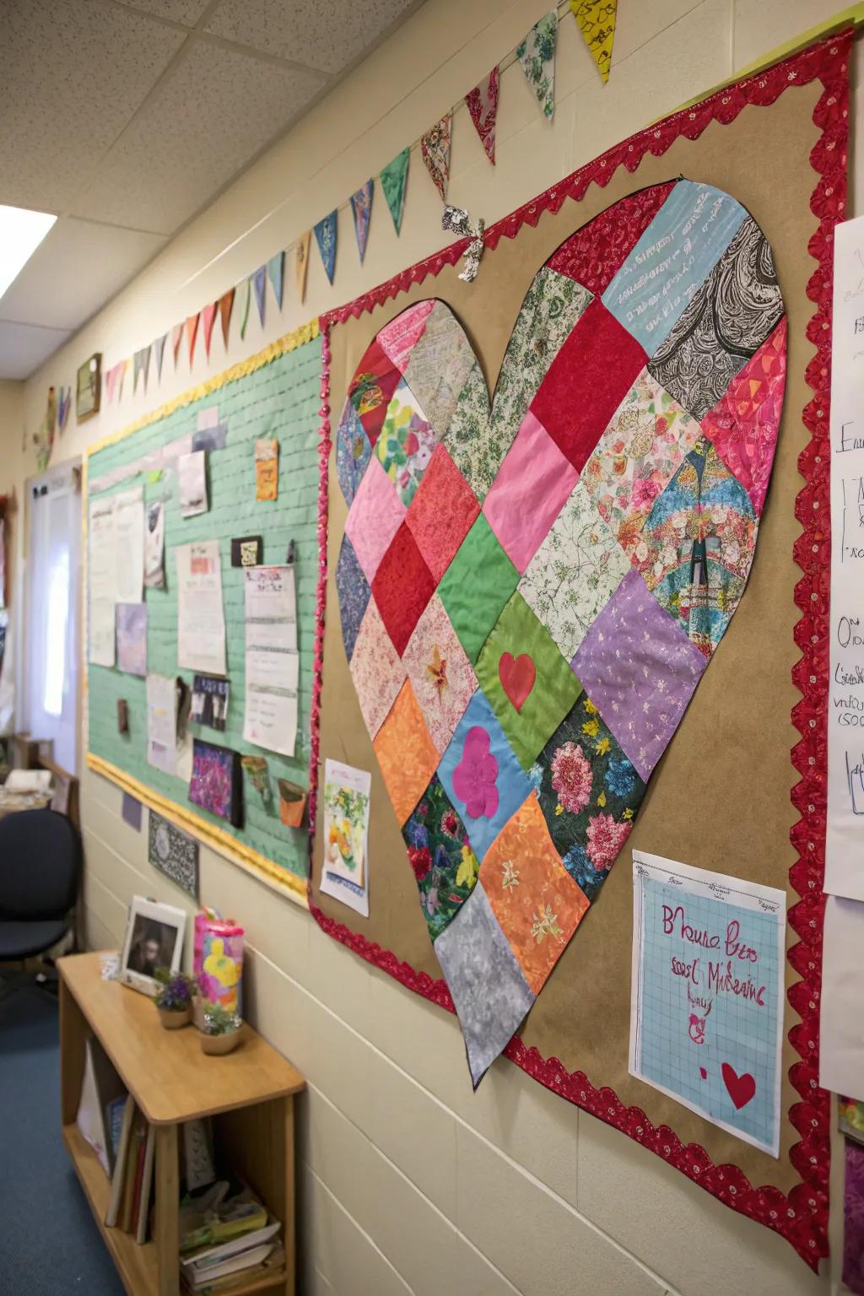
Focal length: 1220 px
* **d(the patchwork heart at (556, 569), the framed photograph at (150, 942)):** 1.70 m.
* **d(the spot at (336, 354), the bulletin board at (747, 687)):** 1.09 m.
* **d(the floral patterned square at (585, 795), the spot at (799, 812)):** 0.31 m.
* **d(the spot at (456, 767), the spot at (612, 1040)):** 0.45 m.
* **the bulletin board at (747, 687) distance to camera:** 1.33 m.
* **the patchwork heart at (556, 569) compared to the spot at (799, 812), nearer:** The spot at (799, 812).
